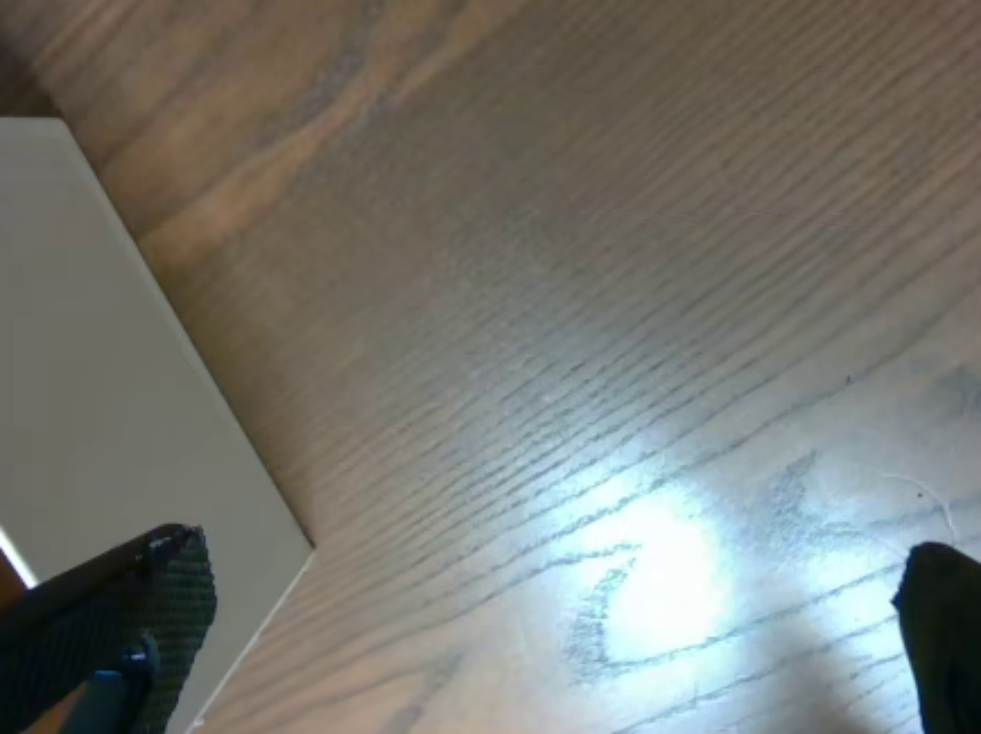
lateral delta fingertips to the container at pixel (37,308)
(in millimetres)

left: 148 mm

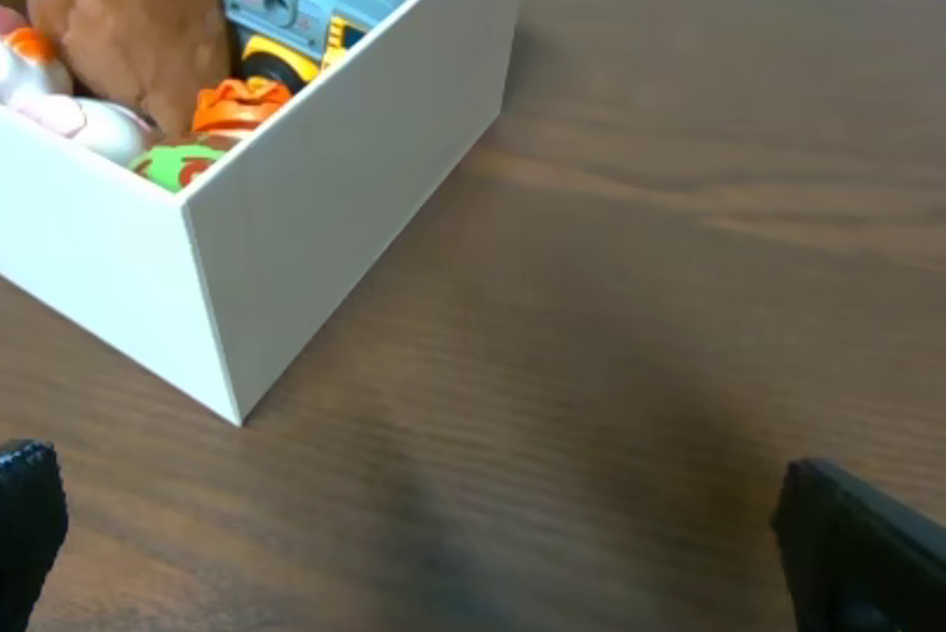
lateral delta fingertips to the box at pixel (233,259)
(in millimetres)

left: 46 mm

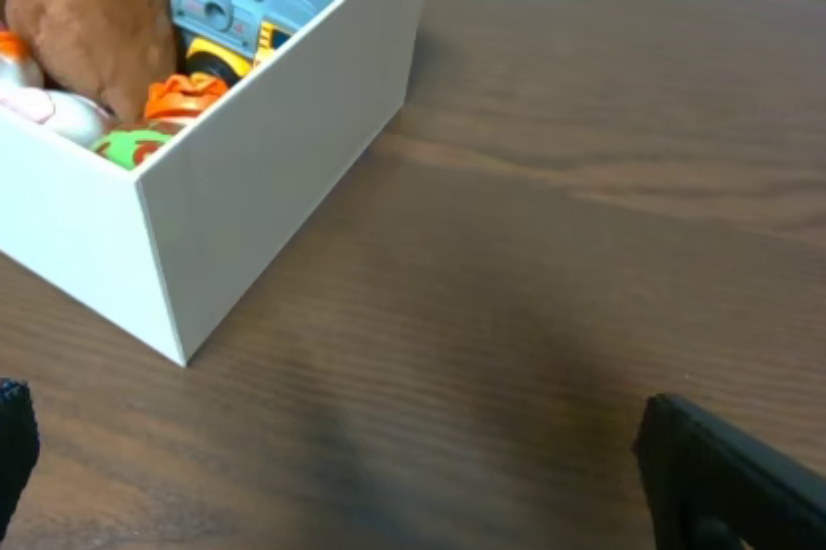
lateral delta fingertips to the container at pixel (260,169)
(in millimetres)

left: 25 mm

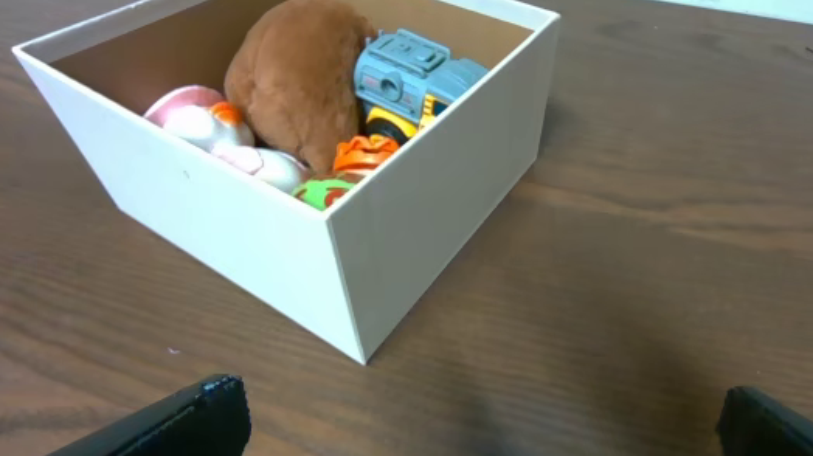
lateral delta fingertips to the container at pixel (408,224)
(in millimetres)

left: 31 mm

